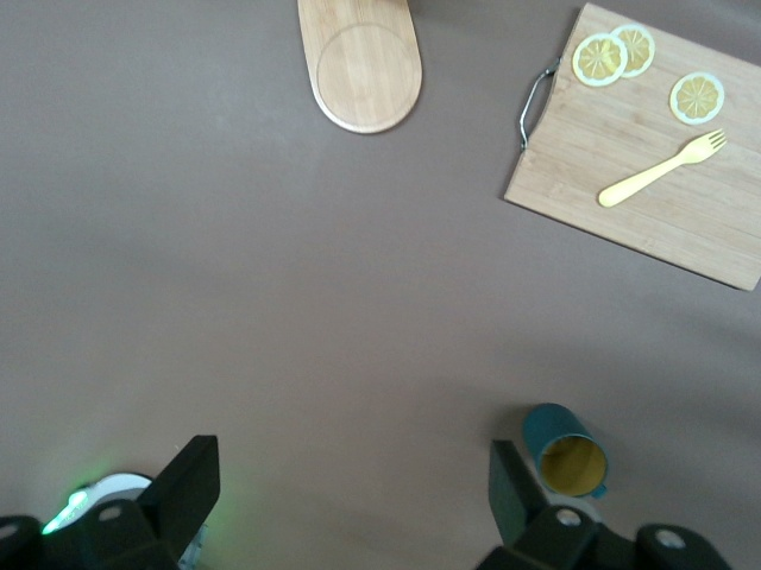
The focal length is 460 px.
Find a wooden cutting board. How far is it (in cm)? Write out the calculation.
Pixel: (696, 219)
Edge pixels: (628, 247), (704, 47)
Size in the image = sqrt((704 - 628)^2 + (247 - 47)^2) = 214 px
True size: about 24.1 cm
Distance = focal length * true size / size in the image = 460 * 24.1 / 214 = 51.8 cm
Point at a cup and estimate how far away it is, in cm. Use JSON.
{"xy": [568, 460], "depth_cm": 58.8}
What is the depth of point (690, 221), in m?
0.559
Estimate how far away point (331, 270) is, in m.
0.612
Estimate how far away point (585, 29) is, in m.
0.530
